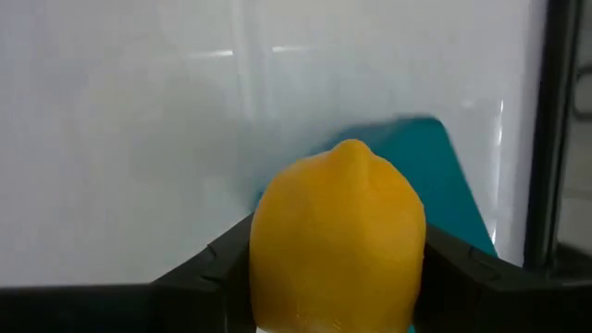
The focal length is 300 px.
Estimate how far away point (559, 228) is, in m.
0.299
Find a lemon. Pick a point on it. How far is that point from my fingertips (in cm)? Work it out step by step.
Where the fingertips would meet: pixel (327, 219), depth: about 10.9 cm
Lemon: pixel (336, 248), depth: about 6.8 cm
Ahead = object depth - fingertip depth = 6.8 - 10.9 = -4.1 cm
Right of the fingertips: about -0.2 cm
Down from the fingertips: about -0.1 cm
Distance = sqrt(ahead^2 + right^2 + down^2) = sqrt((-4.1)^2 + (-0.2)^2 + (-0.1)^2) = 4.1 cm
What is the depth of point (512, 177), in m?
0.279
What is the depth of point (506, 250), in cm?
29.6
